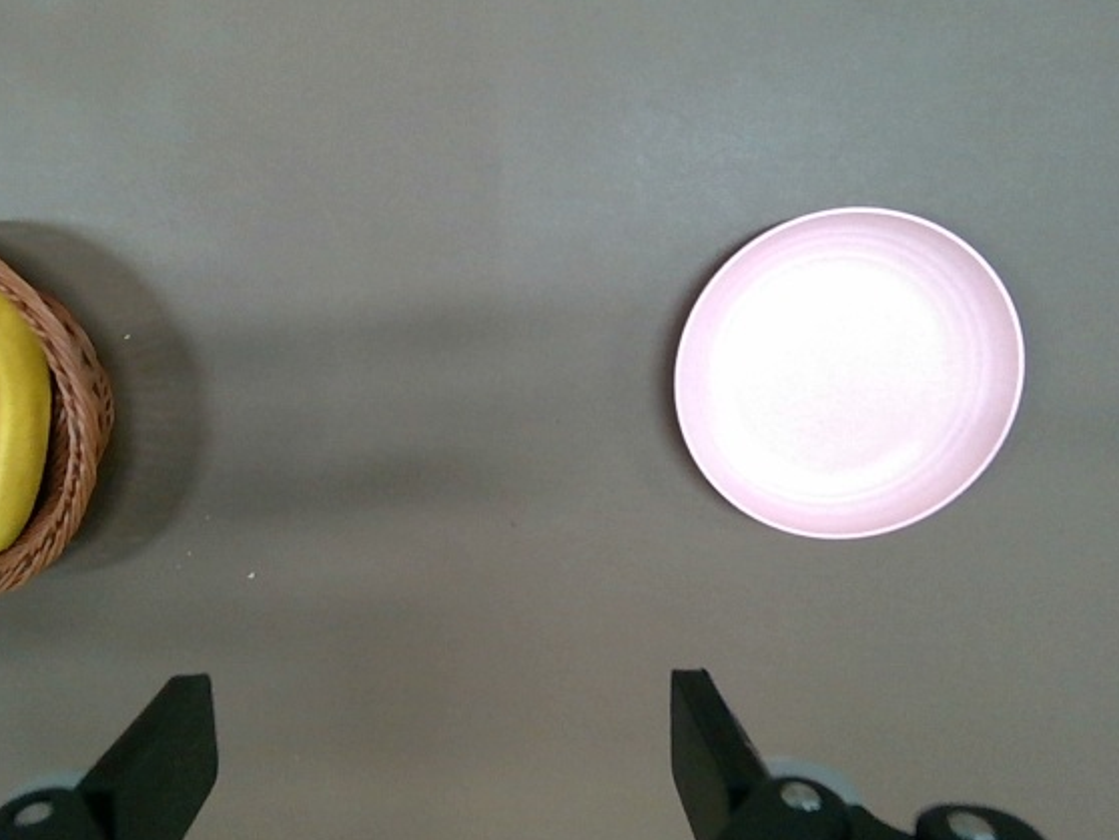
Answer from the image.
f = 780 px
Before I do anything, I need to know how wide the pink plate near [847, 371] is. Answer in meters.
I'd say 0.200 meters.
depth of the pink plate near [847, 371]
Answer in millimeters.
Somewhere near 470 millimeters.
